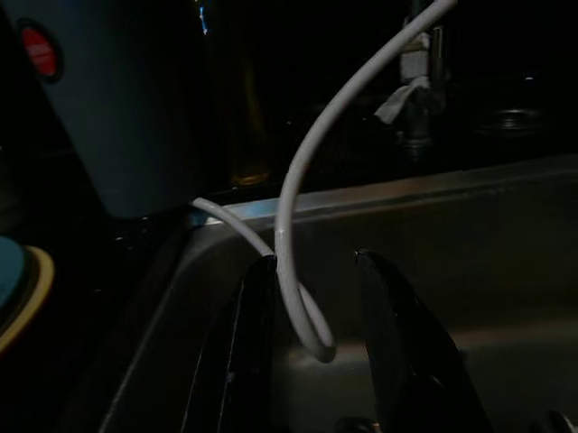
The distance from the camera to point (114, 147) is 34 centimeters.
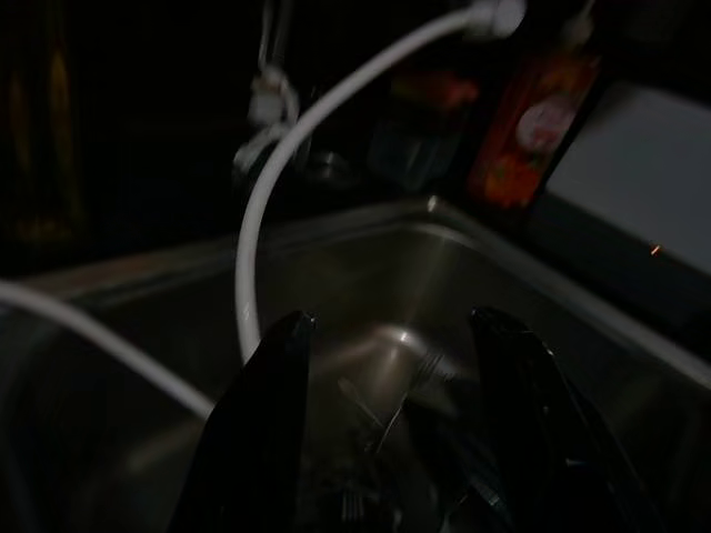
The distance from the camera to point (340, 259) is 53 centimeters.
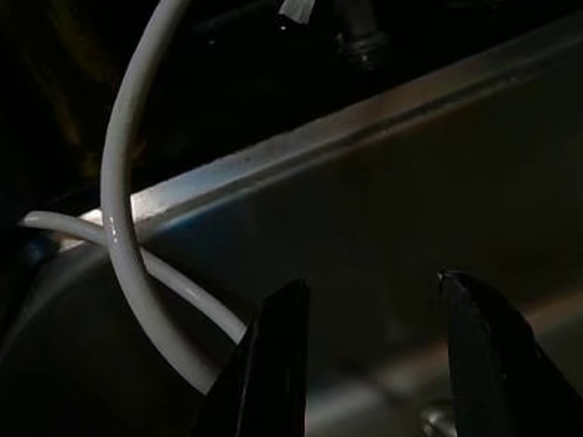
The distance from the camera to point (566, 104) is 38 centimeters.
